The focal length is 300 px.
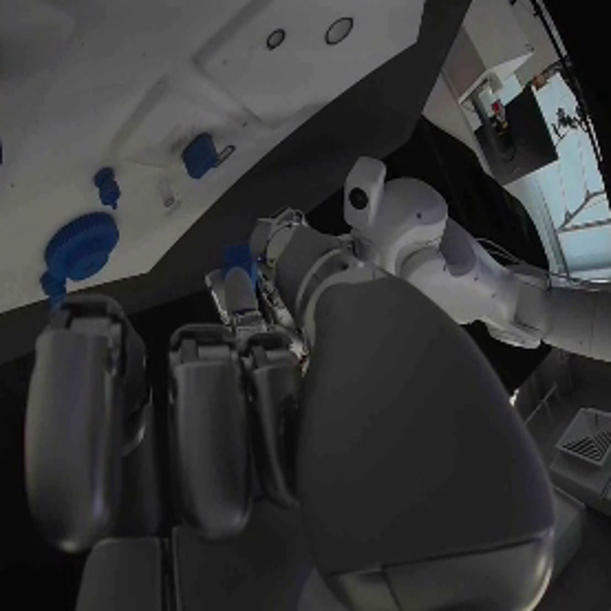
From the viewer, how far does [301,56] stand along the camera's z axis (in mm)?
179

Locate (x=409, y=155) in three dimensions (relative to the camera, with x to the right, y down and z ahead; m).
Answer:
(0.479, -0.567, 1.262)

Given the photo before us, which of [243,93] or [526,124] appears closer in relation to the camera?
[243,93]

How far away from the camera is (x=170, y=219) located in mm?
288

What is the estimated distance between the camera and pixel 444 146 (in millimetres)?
1290

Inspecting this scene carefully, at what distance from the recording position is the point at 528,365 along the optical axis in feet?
5.01

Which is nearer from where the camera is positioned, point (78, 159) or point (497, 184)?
point (78, 159)

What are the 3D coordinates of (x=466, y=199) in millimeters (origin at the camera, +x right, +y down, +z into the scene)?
(811, -437, 1323)

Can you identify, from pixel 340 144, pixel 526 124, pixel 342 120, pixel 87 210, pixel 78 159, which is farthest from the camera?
pixel 526 124

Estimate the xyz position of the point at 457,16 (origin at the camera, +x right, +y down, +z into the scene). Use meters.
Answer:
(0.159, -0.251, 0.233)

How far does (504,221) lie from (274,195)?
4.857ft

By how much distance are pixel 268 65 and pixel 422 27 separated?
17.8cm

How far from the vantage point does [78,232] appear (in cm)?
17.4

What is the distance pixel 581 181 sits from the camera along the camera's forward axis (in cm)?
214.9

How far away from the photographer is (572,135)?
2.03m

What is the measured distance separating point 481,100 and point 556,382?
4029 millimetres

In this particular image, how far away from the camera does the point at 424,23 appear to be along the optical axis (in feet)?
0.73

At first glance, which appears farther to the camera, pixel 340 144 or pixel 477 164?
pixel 477 164

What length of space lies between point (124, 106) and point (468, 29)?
64.71 inches

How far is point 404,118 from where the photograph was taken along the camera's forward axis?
470mm

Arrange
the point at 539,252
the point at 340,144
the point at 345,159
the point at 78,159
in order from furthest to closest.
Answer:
the point at 539,252 → the point at 345,159 → the point at 340,144 → the point at 78,159

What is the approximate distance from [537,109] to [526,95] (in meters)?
0.09

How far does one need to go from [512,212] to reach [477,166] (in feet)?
1.05
